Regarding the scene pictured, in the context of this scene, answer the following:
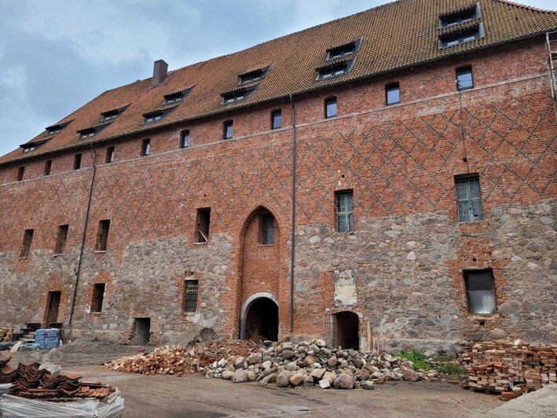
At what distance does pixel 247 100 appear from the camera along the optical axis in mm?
16938

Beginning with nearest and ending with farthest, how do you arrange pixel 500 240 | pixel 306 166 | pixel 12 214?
pixel 500 240 < pixel 306 166 < pixel 12 214

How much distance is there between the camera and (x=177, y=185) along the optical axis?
1756 cm

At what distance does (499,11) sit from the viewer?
47.4 ft

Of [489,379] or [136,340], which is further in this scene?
[136,340]

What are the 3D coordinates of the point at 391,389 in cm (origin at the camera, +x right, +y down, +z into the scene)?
(246, 392, 908)

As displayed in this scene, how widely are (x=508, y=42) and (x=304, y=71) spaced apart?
7.48m

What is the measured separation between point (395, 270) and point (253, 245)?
17.7 feet

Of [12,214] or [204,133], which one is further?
[12,214]

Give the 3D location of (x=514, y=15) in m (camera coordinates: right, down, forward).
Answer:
(7.86, -6.46, 13.91)

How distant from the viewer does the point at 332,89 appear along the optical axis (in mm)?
15094

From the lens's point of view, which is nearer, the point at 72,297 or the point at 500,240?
the point at 500,240

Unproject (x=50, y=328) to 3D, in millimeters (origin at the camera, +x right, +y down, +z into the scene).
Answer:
(-10190, 5324, 18656)

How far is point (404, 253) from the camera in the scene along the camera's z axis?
40.9 ft

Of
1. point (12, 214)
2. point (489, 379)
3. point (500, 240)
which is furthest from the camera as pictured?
point (12, 214)

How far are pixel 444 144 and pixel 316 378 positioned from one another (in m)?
7.94

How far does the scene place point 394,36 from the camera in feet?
53.6

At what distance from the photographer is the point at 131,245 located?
17.9 meters

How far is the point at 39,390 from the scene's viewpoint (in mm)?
4891

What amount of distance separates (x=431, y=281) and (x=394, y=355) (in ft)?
7.61

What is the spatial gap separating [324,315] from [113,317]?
9375 millimetres

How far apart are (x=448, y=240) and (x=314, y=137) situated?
19.2 ft

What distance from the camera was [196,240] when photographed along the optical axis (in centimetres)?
1653
